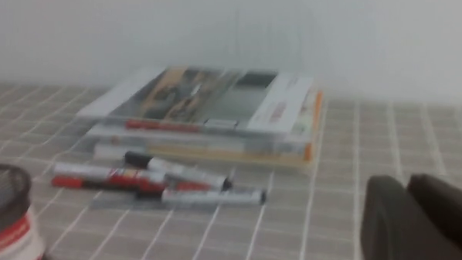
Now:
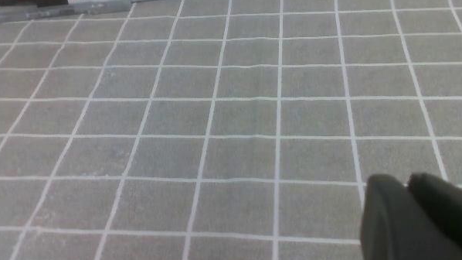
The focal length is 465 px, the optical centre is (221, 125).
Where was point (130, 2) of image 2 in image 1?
[215, 205]
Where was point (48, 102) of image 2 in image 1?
out of view
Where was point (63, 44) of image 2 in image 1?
[154, 240]
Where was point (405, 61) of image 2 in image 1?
out of view
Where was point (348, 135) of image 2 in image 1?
out of view
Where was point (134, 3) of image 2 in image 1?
[219, 206]
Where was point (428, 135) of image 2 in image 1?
out of view
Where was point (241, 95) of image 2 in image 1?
out of view
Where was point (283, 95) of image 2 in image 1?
out of view
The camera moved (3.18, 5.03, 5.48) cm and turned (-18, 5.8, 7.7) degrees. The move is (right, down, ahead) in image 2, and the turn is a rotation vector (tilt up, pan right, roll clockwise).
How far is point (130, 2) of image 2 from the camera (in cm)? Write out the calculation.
Match in image 1: (215, 205)
Lens distortion: small
With the camera's turn undone = (215, 205) rotated by (18, -5.8, -7.7) degrees = (169, 61)
Shift in y = 61 - 2 = 59 px
Pixels from centre = 61 - 125 = -64 px
Depth = (focal length × move down - pixels from centre × move ahead) / shift = (465 × 5.03 - (-64) × 5.48) / 59 = (2338.95 - (-350.72)) / 59 = 2689.67 / 59 = 45.6 cm
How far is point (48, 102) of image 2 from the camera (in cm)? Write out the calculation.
Match in image 1: out of view, so can't triangulate
Estimated depth ≈ 36.1 cm
